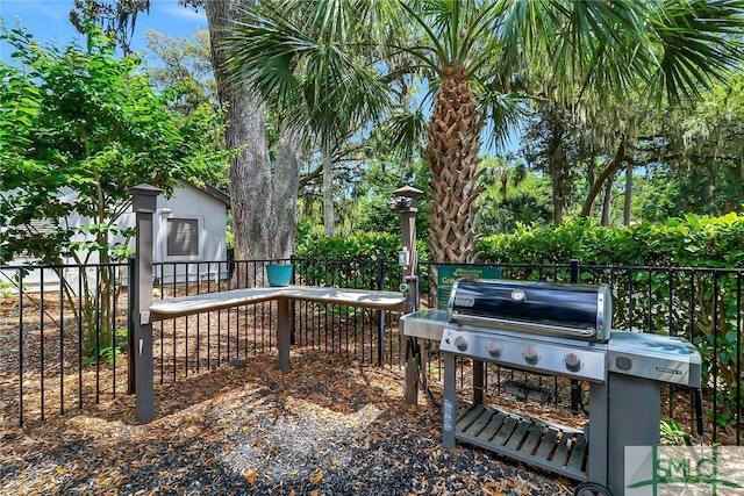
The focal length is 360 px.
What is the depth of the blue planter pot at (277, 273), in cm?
406.2
